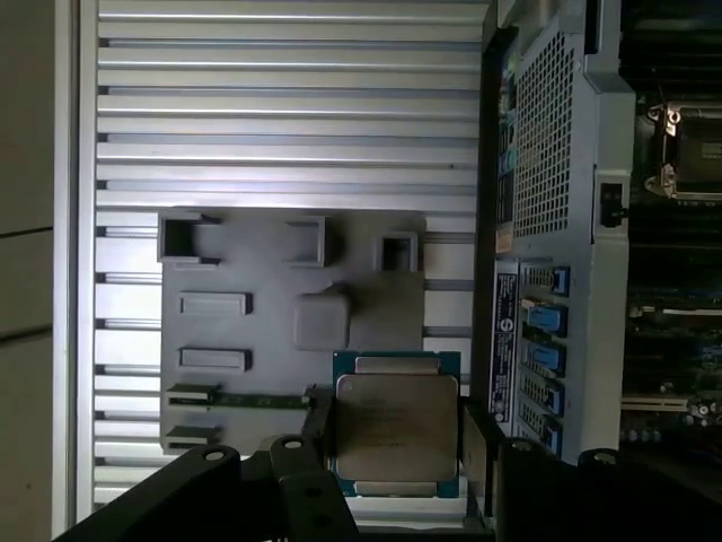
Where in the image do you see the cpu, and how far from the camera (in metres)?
(395, 429), 0.155 metres

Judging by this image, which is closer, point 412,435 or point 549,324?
point 412,435

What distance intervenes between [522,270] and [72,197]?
380 millimetres

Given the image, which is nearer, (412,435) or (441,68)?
(412,435)

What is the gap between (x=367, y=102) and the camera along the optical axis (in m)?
0.371

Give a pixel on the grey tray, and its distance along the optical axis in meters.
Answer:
(372, 306), 0.370 meters

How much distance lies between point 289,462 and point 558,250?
0.188 meters

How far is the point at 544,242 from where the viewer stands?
0.836 ft

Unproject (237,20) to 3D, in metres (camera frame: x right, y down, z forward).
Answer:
(-0.105, -0.215, 0.371)

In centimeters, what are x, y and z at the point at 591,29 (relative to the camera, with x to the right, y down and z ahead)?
(11.1, -11.9, 21.3)

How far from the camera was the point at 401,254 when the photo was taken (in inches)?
13.96

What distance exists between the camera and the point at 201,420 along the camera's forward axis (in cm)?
37.3

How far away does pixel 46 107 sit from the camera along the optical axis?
1.197 meters

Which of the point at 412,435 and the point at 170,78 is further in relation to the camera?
the point at 170,78

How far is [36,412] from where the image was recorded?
1231 mm

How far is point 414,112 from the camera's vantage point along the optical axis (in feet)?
1.213

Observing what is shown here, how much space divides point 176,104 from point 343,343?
0.273 meters

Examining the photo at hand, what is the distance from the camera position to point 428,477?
15.5cm

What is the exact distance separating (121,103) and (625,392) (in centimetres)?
47.6
